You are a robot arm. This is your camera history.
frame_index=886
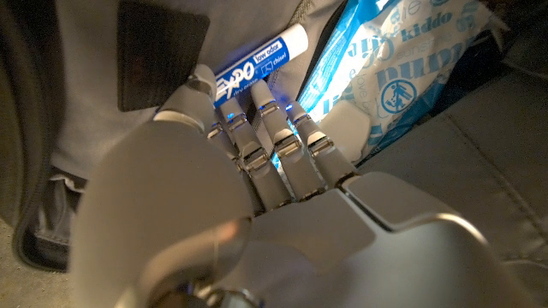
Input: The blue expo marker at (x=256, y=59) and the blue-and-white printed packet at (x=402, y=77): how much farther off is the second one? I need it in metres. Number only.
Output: 0.038
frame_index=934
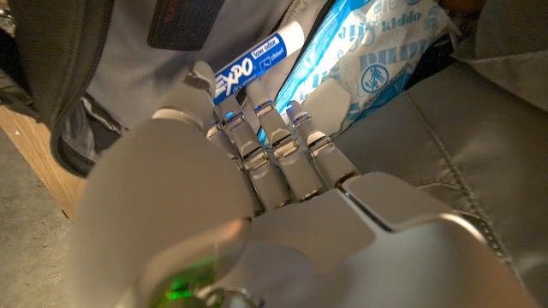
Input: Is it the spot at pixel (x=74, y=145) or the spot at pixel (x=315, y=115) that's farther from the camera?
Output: spot at pixel (x=315, y=115)
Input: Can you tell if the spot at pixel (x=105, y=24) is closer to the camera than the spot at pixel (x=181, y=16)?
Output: Yep.
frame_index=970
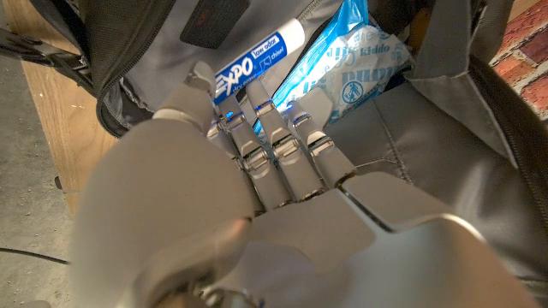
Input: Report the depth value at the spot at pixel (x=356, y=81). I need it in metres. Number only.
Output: 0.258
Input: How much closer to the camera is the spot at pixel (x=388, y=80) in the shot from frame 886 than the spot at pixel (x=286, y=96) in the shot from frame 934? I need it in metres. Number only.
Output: 0.056
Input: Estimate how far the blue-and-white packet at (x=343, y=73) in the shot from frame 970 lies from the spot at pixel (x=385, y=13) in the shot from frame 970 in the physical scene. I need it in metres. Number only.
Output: 0.073
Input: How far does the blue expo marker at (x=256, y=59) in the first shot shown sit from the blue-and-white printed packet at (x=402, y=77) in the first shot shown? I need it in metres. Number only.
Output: 0.133
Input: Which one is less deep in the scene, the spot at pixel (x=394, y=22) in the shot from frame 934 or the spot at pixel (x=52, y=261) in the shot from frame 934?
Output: spot at pixel (x=394, y=22) in the shot from frame 934
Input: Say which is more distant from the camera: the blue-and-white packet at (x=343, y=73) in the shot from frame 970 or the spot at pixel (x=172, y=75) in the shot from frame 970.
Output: blue-and-white packet at (x=343, y=73) in the shot from frame 970
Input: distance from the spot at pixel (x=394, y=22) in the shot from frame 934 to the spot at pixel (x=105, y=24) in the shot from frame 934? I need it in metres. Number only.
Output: 0.228
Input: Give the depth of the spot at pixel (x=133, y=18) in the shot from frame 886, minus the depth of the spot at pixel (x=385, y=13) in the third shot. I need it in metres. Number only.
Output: -0.150
